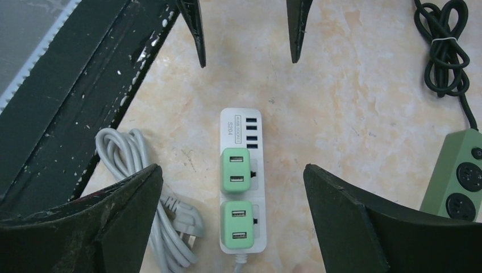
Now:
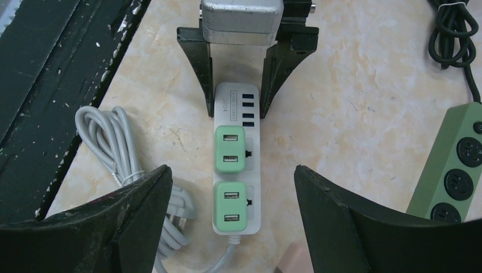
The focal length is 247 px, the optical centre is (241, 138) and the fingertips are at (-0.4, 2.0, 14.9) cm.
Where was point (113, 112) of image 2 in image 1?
[131, 134]
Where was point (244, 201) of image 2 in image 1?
[251, 219]
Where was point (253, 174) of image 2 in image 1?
[258, 194]
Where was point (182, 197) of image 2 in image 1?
[192, 215]
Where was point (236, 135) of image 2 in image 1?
[242, 157]
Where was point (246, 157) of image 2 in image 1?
[251, 177]
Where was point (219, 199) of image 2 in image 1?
[227, 217]
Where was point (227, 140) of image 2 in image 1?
[233, 162]
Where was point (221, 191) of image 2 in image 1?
[228, 210]
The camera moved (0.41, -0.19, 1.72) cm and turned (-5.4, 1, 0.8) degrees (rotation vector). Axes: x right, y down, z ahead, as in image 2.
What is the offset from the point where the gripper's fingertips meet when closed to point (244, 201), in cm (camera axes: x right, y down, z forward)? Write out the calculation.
Match in image 1: (251, 219)
Lens distortion: small
Corrected for the turn = (251, 219) rotated by (5.4, -1, -0.8) degrees = (247, 194)
Disparity in y = 194 - 201 = -7 px, too small to triangulate
Depth by eye ≈ 20.3 cm
Right of the camera = (x - centre x) * depth / focal length = (244 - 241) * 20.3 / 247 = 0.2 cm
Down from the camera = (y - centre y) * depth / focal length = (201 - 138) * 20.3 / 247 = 5.2 cm
Offset = (right, down, depth) - fingertips = (0.2, 5.2, 20.3) - (-0.4, 2.0, 14.9) = (0.6, 3.2, 5.4) cm
Between the fingers? no
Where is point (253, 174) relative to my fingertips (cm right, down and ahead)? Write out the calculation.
Match in image 1: (258, 194)
Lens distortion: small
Corrected for the turn = (258, 194) rotated by (5.4, -1, -0.8) degrees = (254, 170)
Disparity in y = 170 - 174 = -4 px, too small to triangulate
Depth by eye ≈ 25.2 cm
Right of the camera = (x - centre x) * depth / focal length = (253 - 241) * 25.2 / 247 = 1.2 cm
Down from the camera = (y - centre y) * depth / focal length = (174 - 138) * 25.2 / 247 = 3.7 cm
Offset = (right, down, depth) - fingertips = (1.2, 3.7, 25.2) - (-0.4, 2.0, 14.9) = (1.6, 1.7, 10.3) cm
Between the fingers? no
